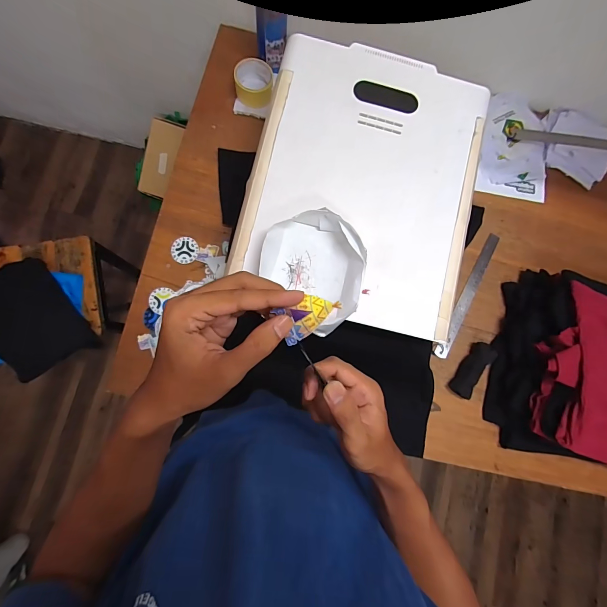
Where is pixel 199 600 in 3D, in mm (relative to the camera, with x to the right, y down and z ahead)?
(-71, 203, 217)

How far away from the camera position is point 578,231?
2.540ft

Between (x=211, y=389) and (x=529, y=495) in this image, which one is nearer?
(x=211, y=389)

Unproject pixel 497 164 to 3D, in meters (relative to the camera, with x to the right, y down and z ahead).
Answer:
(0.472, -0.340, 0.773)

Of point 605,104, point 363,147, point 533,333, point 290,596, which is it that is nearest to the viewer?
point 290,596

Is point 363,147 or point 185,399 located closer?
point 185,399

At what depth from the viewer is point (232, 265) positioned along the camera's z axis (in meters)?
0.536

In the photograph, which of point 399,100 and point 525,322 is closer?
point 399,100

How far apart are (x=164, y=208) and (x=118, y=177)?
3.609ft

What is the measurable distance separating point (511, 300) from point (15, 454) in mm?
1905

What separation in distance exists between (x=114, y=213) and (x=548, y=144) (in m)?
1.681

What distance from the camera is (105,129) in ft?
5.212

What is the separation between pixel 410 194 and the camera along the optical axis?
0.579m

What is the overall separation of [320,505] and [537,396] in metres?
0.546

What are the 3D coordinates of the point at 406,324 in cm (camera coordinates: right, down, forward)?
(17.6, 3.6, 54.3)

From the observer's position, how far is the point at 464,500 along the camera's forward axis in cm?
144.1

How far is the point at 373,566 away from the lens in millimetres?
291

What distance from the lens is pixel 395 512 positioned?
329 mm

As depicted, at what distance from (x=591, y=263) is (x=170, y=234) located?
0.987 m

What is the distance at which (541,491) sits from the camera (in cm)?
147.2

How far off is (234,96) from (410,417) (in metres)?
0.827

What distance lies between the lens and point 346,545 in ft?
0.992

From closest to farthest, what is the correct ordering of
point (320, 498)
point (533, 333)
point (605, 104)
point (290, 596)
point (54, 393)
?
point (290, 596)
point (320, 498)
point (533, 333)
point (605, 104)
point (54, 393)
